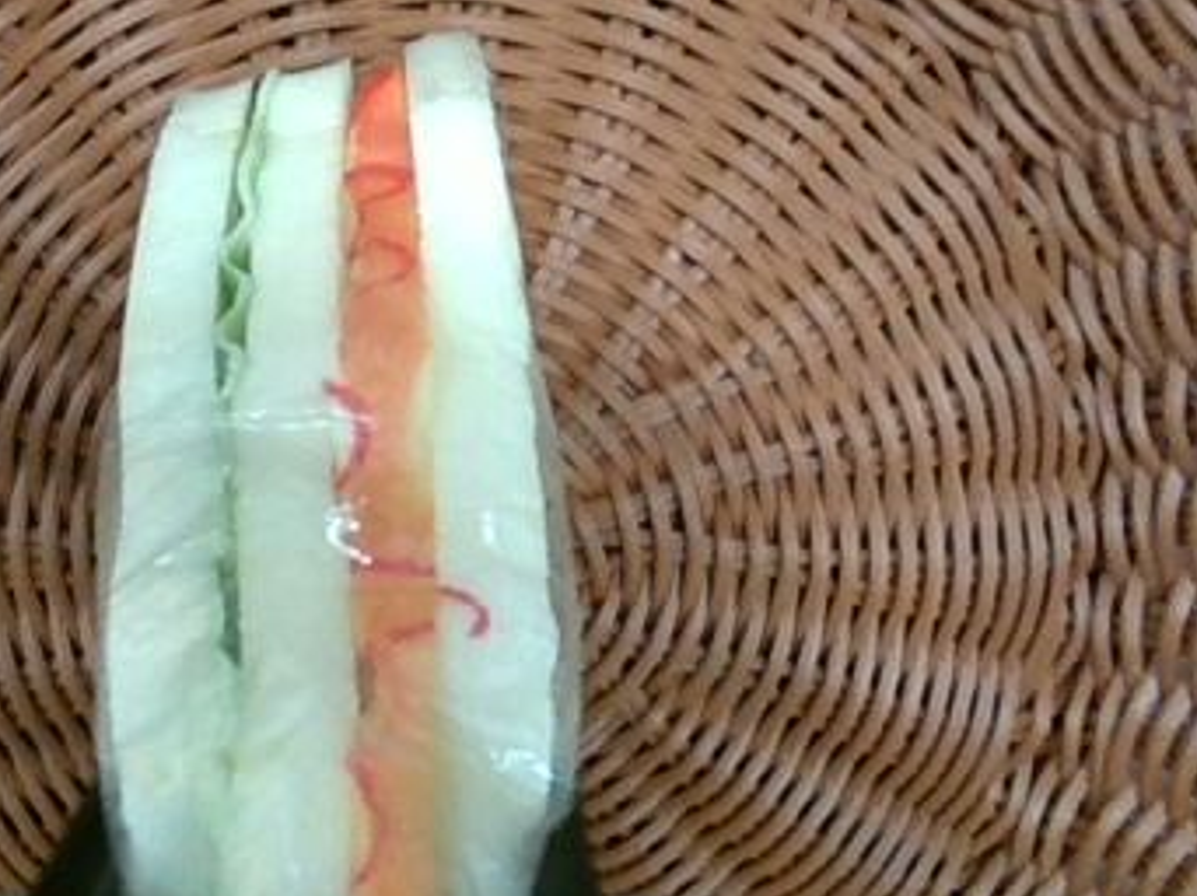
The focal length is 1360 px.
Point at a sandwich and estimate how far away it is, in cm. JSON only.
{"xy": [334, 589], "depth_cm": 14.0}
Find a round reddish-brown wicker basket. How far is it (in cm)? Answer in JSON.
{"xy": [992, 243], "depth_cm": 21.2}
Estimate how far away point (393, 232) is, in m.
0.168
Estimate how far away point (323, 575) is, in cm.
14.1
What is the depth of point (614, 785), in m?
0.229
